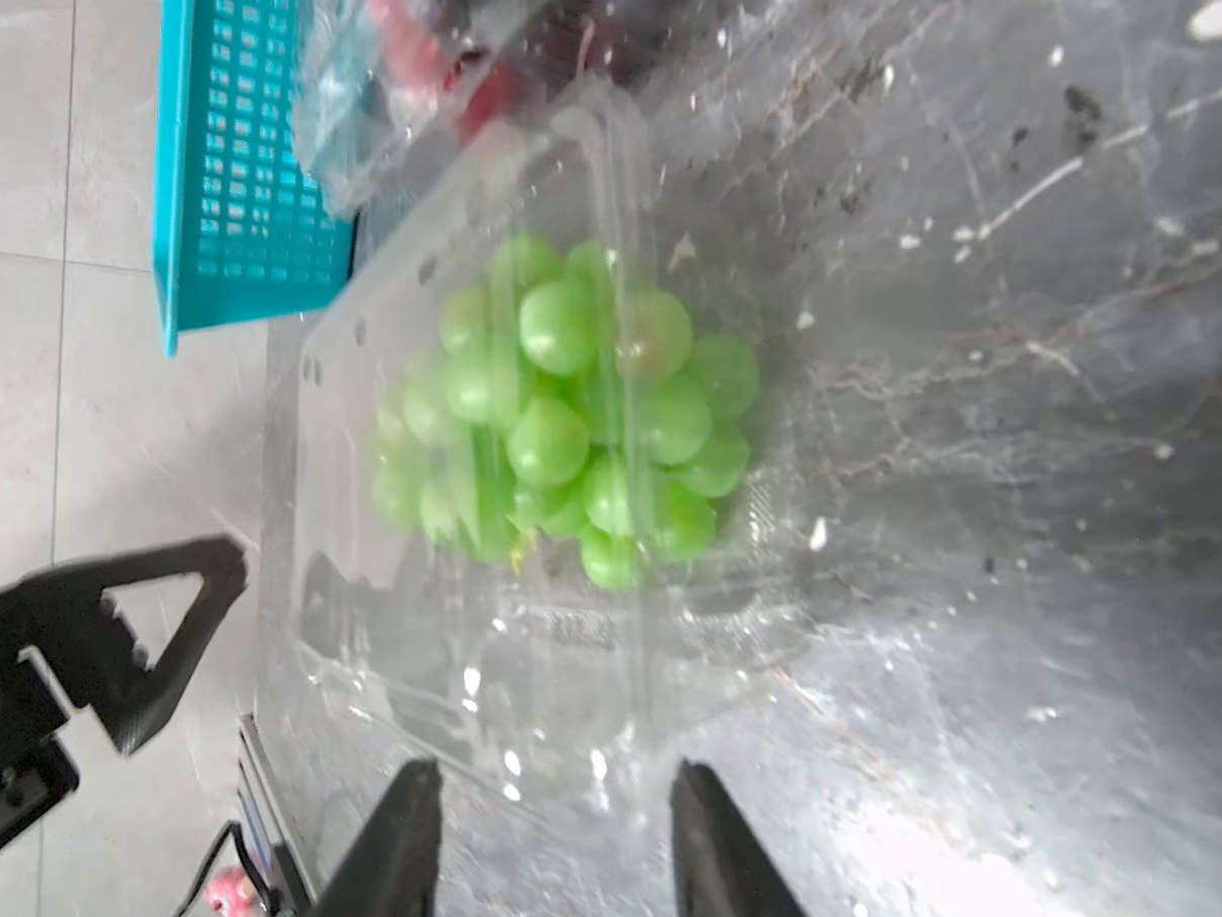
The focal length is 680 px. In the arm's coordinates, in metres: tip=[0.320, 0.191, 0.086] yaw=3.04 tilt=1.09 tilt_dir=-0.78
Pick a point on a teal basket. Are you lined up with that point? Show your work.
Teal basket: pixel (251, 253)
Spot straight below the gripper: (888, 705)
Error right in the picture: about -0.335 m
Error up in the picture: about 0.168 m
Picture right, in the arm's axes = (cos(yaw), sin(yaw)) = (cos(3.04), sin(3.04)) = (-0.995, 0.101)
Picture up, in the arm's axes = (-sin(yaw), cos(yaw)) = (-0.101, -0.995)
Move = error right * picture right + error up * picture up = -0.335 * (-0.995, 0.101) + 0.168 * (-0.101, -0.995) = (0.316, -0.201) m
Target = tip + move = (0.320, 0.191) + (0.316, -0.201) = (0.636, -0.010) m
Length of the move = sqrt(0.316^2 + (-0.201)^2) = 0.375 m
Lined up (within 0.02 m)? 0.375 >= 0.02, so no
